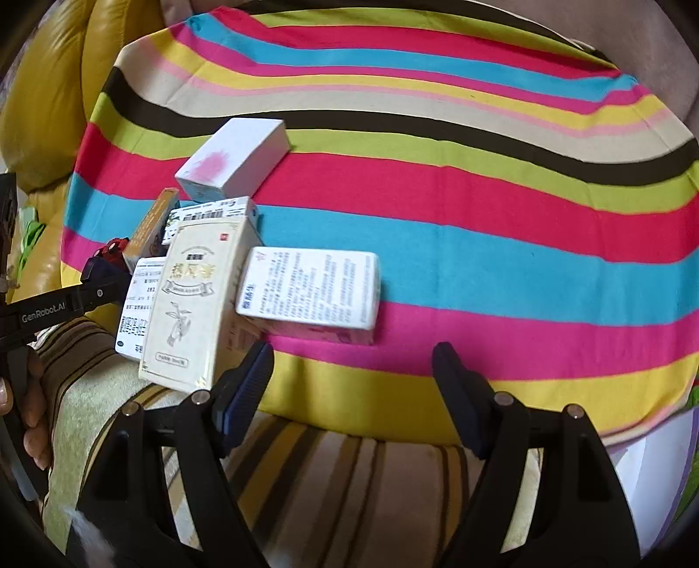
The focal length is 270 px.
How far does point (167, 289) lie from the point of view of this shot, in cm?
11.7 cm.

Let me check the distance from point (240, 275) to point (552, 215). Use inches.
9.9 in.

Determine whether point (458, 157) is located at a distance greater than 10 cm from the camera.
Yes.

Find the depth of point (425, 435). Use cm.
12.7 cm.

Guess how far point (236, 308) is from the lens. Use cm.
12.3 cm.

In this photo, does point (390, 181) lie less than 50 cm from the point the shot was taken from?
Yes.

